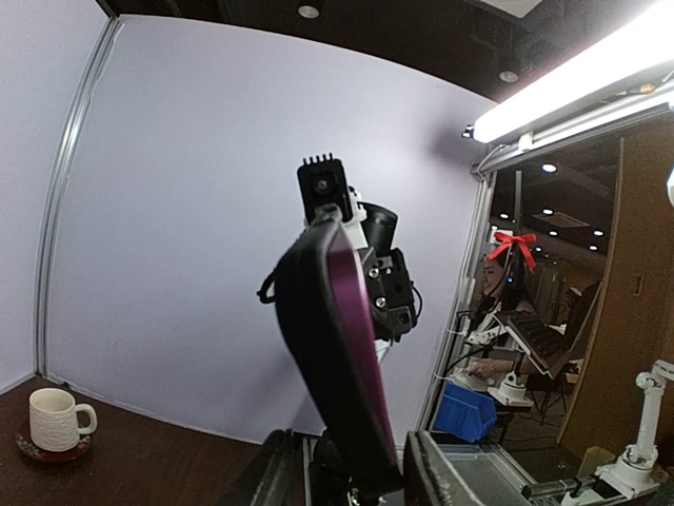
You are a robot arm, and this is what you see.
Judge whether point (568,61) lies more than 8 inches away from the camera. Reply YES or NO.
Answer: YES
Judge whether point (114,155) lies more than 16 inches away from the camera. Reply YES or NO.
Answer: YES
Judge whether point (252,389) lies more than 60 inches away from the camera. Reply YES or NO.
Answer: NO
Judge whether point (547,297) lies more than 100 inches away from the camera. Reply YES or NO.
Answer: YES
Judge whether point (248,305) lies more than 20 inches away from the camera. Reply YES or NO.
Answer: YES
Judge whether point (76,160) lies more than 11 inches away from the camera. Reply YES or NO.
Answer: YES
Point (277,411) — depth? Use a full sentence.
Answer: The camera sees point (277,411) at a depth of 30.5 inches.
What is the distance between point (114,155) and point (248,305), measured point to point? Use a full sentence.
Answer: The vector from point (114,155) to point (248,305) has a length of 19.3 inches.
